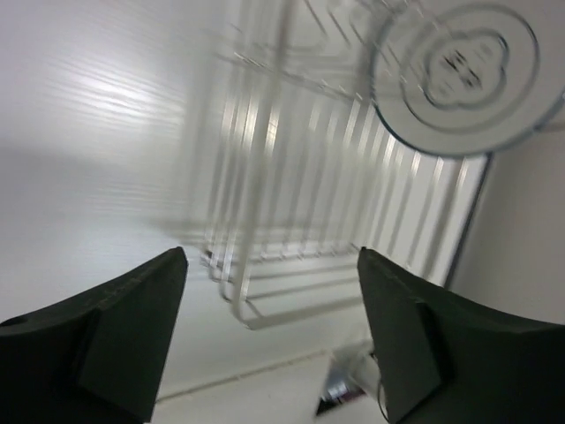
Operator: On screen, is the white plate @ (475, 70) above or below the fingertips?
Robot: In the shot, the white plate @ (475, 70) is above the fingertips.
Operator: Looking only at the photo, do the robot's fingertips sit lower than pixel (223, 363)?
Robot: No.
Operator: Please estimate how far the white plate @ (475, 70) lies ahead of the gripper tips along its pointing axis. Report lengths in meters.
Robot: About 0.262 m.
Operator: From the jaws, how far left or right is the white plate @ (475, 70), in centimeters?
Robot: Something like 20.8 cm right.
